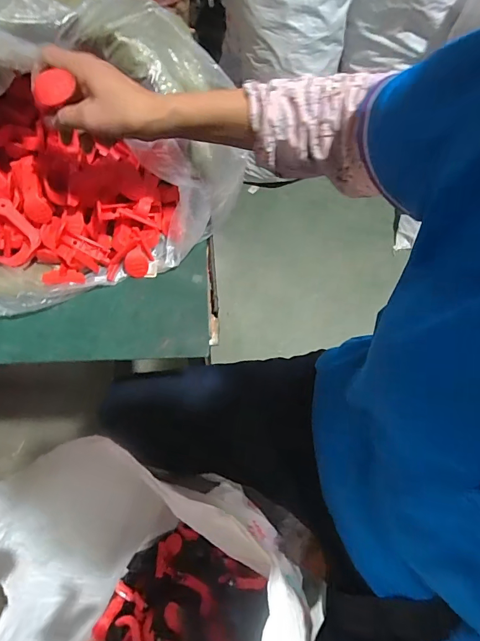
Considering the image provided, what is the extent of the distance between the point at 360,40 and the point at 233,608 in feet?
5.714

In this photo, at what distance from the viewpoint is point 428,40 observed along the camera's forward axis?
128.2cm

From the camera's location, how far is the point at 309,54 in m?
1.271

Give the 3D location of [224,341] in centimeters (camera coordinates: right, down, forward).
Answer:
(-6.0, 6.5, 139.1)

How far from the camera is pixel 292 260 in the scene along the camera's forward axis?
1344mm

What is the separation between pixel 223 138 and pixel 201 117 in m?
0.035

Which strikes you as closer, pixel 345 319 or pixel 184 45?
pixel 184 45

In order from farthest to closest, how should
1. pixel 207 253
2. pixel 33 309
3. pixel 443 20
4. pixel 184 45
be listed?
1. pixel 443 20
2. pixel 207 253
3. pixel 33 309
4. pixel 184 45

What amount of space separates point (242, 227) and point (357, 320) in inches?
20.85

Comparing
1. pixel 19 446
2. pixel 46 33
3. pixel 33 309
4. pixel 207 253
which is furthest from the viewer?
pixel 19 446

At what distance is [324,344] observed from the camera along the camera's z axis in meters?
1.395

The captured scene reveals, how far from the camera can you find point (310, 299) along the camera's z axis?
4.519ft

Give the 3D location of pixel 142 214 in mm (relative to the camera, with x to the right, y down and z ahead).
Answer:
(-126, -137, 480)

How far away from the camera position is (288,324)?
1.390 m

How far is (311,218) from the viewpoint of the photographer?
1272 millimetres

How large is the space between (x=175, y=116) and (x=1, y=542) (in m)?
0.513

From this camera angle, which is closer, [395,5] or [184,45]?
[184,45]

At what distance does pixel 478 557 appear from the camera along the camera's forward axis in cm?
24.6

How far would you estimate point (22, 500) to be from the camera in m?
0.419

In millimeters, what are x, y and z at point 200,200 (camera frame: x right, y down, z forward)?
(-50, -150, 466)

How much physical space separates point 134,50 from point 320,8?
1089 millimetres

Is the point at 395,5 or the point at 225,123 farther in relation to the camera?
the point at 395,5

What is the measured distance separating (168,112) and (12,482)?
39.3cm
